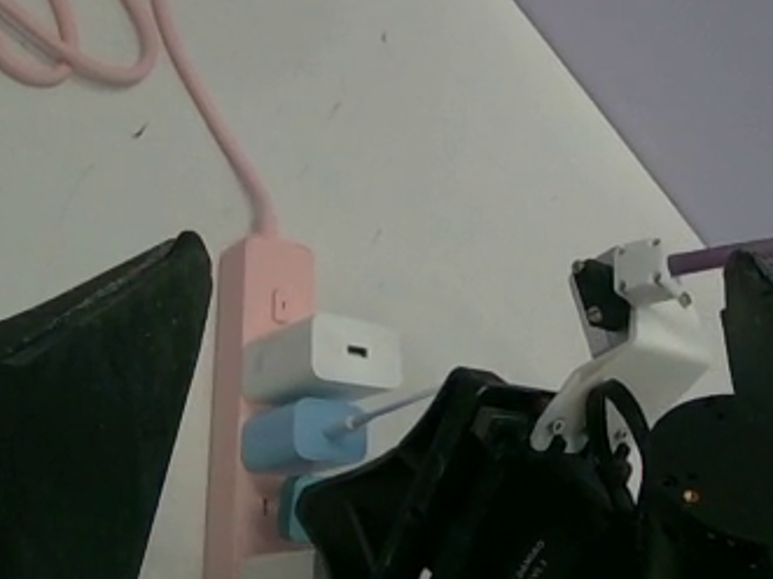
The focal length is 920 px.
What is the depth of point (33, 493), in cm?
9.4
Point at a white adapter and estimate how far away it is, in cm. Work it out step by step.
Location: (325, 356)
Opposite edges: (244, 362), (400, 351)
Span in the image = √((400 − 244)² + (362 − 351)²) = 156 px
Real span ≈ 7.5 cm
Distance = focal length × real span / span in the image = 920 × 7.5 / 156 = 44.2 cm
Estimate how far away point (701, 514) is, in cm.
21.6
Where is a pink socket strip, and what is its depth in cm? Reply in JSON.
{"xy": [262, 269], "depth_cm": 47.7}
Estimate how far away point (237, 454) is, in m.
0.428
